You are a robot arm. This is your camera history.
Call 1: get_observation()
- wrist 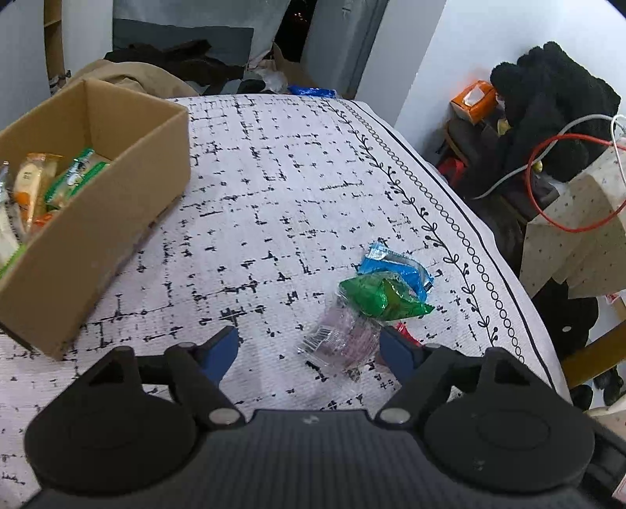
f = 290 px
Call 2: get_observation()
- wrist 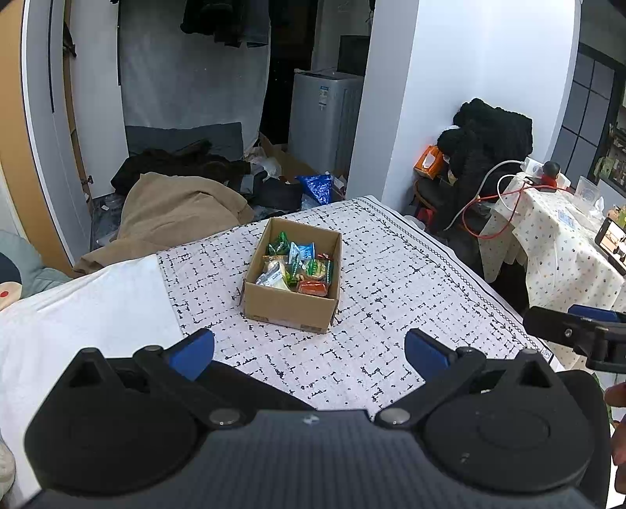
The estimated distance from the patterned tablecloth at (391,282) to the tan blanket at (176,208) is 26.4 inches.
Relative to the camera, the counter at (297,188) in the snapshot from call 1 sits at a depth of 11.0 inches.
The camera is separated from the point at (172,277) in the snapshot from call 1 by 7.8 inches.
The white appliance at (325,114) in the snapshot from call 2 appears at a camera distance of 56.8 inches.
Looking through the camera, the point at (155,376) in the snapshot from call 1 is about 3.1 inches away.
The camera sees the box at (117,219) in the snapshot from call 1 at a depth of 6.2 inches.
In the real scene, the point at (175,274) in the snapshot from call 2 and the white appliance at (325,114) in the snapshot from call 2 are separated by 49.8 inches, point to point.
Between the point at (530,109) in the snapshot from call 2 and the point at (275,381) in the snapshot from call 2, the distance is 58.0 inches.
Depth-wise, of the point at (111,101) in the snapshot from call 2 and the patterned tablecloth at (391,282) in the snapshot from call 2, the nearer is the patterned tablecloth at (391,282) in the snapshot from call 2.
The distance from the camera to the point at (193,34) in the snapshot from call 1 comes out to 45.8 inches.
